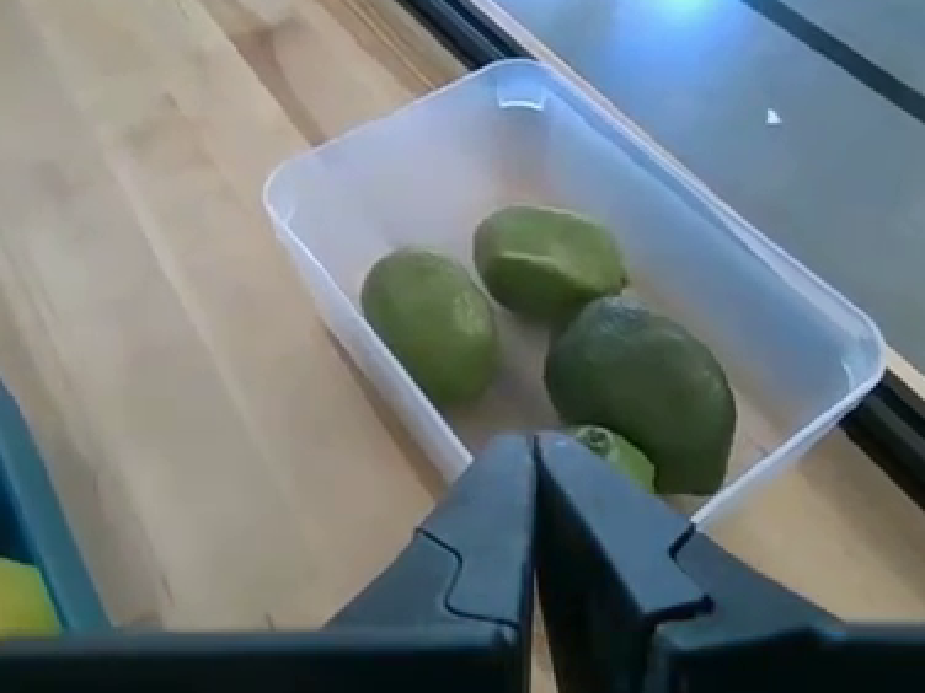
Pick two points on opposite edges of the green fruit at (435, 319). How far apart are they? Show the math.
True size ~ 5.9 cm
Opposite edges: (386, 258), (488, 385)
Size in pixels = sqrt((488 - 386)**2 + (385 - 258)**2) = 163 px
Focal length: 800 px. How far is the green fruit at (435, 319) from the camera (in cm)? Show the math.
Depth = focal length * true size / size in pixels = 800 * 5.9 / 163 = 29.0 cm
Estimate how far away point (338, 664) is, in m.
0.03
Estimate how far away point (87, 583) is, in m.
0.26
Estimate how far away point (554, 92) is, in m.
0.32
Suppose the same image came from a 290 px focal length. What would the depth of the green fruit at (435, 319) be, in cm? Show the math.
Depth = focal length * true size / size in pixels = 290 * 5.9 / 163 = 10.5 cm
